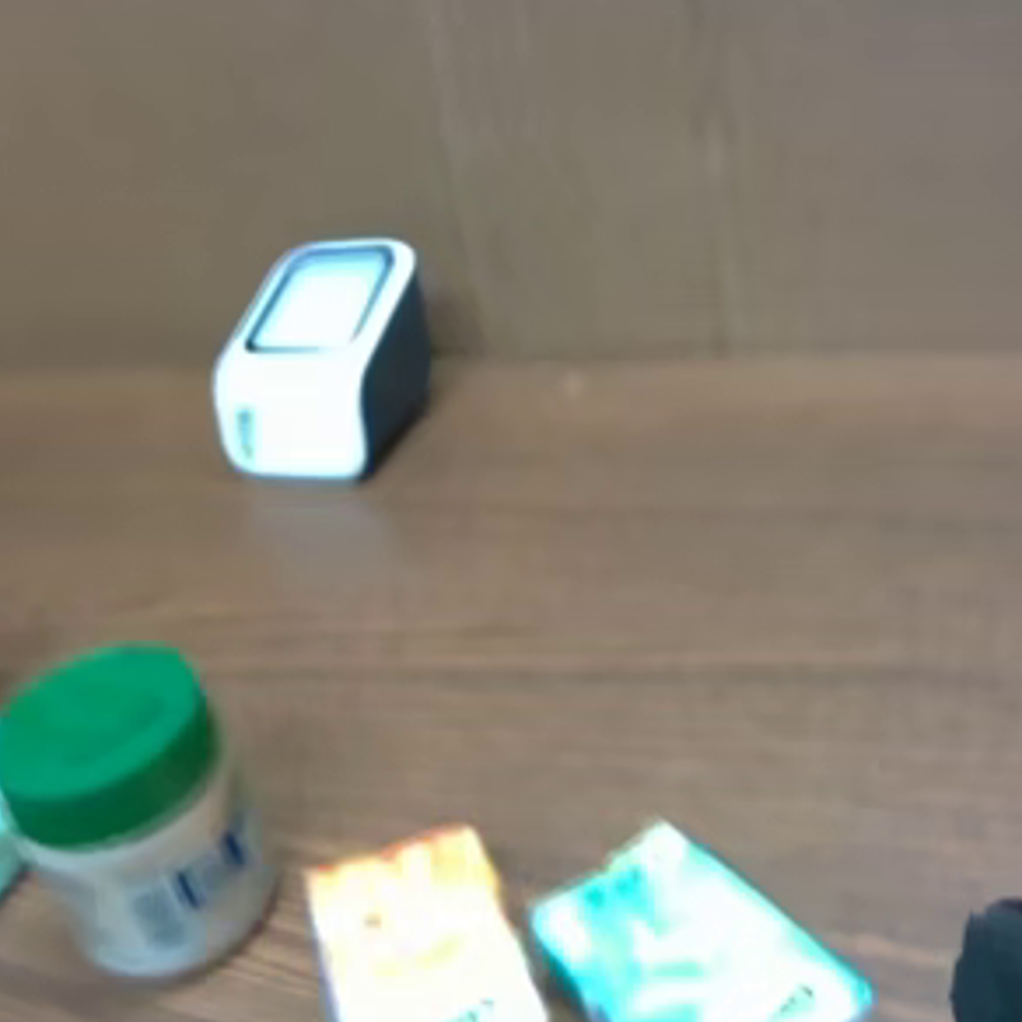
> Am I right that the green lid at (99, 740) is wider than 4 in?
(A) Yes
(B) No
B
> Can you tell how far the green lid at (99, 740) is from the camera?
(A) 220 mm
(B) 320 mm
B
